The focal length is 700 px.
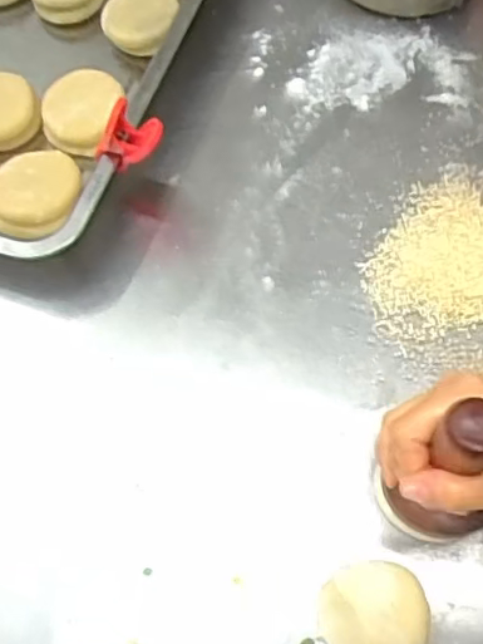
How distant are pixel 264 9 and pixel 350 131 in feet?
0.474

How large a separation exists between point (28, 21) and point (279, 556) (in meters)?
0.491

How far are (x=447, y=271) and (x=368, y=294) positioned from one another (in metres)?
0.055

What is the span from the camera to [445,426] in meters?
0.301

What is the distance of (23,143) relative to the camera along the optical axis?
544 mm

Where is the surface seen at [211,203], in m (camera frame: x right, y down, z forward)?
(-0.021, -0.086, 0.518)

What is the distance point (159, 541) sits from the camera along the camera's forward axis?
0.407 metres

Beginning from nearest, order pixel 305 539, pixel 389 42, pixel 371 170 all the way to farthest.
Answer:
pixel 305 539 → pixel 371 170 → pixel 389 42

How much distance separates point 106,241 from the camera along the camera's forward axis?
512 mm

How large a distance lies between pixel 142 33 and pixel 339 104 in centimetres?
16.3

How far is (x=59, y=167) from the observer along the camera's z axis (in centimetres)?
50.7

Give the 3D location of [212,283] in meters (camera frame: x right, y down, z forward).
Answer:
(-0.020, -0.027, 0.486)

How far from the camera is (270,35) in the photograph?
58.7 cm

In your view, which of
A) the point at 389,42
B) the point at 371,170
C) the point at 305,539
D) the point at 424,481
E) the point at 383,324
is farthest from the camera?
the point at 389,42

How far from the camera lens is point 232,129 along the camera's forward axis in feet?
1.787

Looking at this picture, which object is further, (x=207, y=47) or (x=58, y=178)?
(x=207, y=47)

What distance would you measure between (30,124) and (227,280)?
193 millimetres

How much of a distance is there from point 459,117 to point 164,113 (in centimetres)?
22.6

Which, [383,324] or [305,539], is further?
[383,324]

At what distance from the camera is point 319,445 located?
16.84 inches

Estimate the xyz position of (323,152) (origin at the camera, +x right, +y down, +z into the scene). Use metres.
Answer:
(0.062, -0.127, 0.531)

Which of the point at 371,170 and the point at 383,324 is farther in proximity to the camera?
the point at 371,170

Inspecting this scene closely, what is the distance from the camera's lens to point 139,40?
0.564m
